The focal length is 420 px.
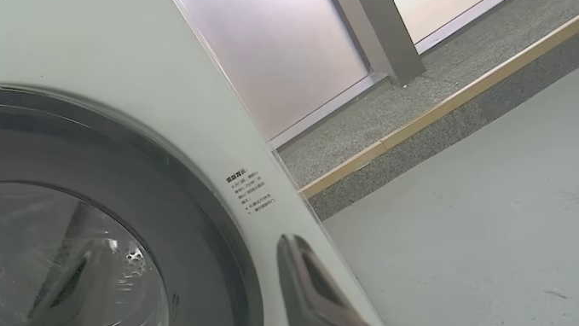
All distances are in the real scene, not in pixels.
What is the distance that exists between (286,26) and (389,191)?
0.568 m

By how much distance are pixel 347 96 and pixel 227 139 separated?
1032 millimetres

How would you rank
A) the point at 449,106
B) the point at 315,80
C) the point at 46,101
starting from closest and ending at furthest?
the point at 46,101 → the point at 449,106 → the point at 315,80

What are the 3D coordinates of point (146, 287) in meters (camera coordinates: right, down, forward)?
(-0.152, 0.133, 0.423)

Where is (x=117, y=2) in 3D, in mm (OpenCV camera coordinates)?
(-138, -131, 326)

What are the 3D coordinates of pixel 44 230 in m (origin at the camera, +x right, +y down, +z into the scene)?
(-0.253, 0.070, 0.392)

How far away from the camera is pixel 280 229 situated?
41.2 centimetres

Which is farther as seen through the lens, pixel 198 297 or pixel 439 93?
pixel 439 93

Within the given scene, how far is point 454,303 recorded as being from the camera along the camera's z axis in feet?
2.498

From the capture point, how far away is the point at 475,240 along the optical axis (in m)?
0.861

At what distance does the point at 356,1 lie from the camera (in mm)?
1253

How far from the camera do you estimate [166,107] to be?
360 millimetres

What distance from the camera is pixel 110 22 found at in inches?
12.96

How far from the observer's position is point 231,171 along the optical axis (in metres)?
0.389

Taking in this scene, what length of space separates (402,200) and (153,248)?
793 mm

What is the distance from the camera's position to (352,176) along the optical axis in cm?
113.7

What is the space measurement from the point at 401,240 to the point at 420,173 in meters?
0.233

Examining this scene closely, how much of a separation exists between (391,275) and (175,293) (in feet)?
1.889

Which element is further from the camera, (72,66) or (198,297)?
(198,297)

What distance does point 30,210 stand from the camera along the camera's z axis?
37.4 centimetres

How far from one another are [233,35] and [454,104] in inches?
24.57

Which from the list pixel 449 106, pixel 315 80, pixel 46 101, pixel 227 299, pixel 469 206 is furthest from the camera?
pixel 315 80

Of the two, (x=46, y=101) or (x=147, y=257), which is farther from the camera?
(x=147, y=257)
